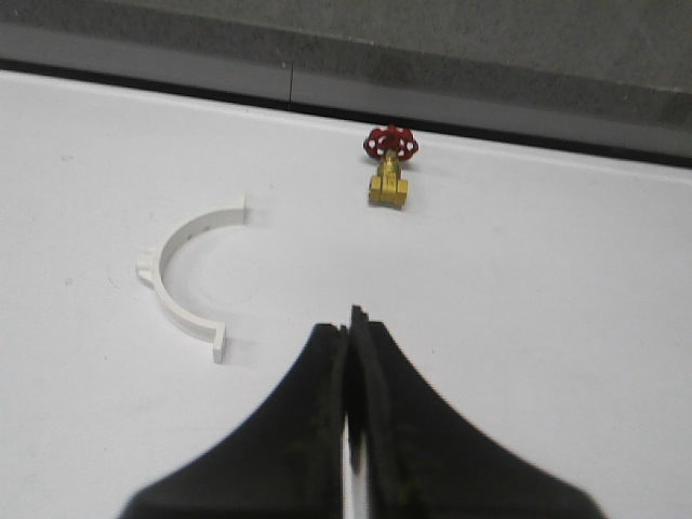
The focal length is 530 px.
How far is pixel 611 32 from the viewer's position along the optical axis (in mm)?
568

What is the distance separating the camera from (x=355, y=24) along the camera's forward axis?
0.513m

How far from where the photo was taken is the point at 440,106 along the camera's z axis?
0.555 metres

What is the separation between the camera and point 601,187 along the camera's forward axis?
54.8 centimetres

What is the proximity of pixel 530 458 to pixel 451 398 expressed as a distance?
0.062 meters

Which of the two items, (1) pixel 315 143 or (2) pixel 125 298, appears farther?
(1) pixel 315 143

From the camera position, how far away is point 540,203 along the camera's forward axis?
520mm

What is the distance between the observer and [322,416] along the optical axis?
80mm

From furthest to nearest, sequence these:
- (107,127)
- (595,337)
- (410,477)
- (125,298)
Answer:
(107,127)
(595,337)
(125,298)
(410,477)

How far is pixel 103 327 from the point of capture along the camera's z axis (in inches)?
14.82

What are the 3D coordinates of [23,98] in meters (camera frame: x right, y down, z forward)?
(-0.317, -0.134, 0.524)

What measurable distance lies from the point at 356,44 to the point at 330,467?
48.0cm

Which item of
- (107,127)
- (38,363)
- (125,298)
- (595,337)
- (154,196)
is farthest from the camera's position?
(107,127)

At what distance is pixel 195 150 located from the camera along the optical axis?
1.662ft

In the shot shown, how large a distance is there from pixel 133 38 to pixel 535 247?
0.429 metres

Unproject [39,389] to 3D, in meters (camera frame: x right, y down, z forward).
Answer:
(-0.197, 0.099, 0.342)

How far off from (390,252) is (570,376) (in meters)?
0.168

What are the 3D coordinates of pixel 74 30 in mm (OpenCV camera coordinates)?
(-263, -198, 516)

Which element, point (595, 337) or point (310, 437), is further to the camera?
point (595, 337)

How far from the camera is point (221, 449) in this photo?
70mm

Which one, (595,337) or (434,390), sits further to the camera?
(595,337)

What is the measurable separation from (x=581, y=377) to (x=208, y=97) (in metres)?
0.445

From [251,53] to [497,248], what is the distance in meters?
0.299
